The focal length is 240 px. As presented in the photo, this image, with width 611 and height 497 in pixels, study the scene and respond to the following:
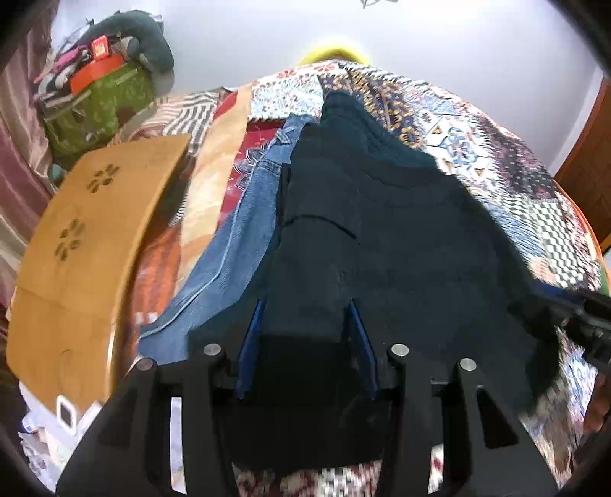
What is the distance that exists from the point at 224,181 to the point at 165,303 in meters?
0.162

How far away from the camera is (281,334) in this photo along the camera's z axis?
10.0 cm

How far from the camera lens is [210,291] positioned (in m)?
0.164

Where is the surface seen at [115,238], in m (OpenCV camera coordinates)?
(-0.256, -0.010, 0.236)

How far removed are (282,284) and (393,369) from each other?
66mm

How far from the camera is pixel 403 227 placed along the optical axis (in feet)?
0.590

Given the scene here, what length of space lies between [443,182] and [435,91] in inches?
16.36

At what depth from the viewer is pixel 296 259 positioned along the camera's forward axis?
0.119 m

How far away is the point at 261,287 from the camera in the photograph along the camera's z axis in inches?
6.52

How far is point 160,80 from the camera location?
34.25 inches

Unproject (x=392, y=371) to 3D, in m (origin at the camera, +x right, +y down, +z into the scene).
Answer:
(0.028, 0.040, 0.065)

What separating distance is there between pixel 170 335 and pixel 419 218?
0.222 metres

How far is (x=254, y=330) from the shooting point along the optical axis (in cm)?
9.0

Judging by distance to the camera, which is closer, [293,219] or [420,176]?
[293,219]

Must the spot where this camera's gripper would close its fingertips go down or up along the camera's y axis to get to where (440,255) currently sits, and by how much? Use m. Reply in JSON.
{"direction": "up", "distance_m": 0.028}

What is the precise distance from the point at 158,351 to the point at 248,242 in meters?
0.116

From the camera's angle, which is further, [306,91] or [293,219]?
[306,91]

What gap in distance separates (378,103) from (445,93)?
0.897ft

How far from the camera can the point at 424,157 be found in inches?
10.23

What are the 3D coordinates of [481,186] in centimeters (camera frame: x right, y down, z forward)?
(30.5, -10.5, 31.7)

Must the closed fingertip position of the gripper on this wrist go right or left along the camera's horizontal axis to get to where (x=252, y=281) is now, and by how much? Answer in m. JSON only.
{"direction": "left", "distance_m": 0.040}

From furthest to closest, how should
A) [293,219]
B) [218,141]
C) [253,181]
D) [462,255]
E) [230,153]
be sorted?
[218,141] → [230,153] → [253,181] → [462,255] → [293,219]

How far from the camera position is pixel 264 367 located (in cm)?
9.1

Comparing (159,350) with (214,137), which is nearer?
(159,350)

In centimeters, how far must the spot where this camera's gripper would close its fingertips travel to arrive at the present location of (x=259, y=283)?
5.1

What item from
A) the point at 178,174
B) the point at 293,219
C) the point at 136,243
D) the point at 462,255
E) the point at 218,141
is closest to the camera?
the point at 293,219

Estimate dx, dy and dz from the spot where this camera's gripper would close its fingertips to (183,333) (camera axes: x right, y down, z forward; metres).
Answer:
(-0.088, 0.028, 0.013)
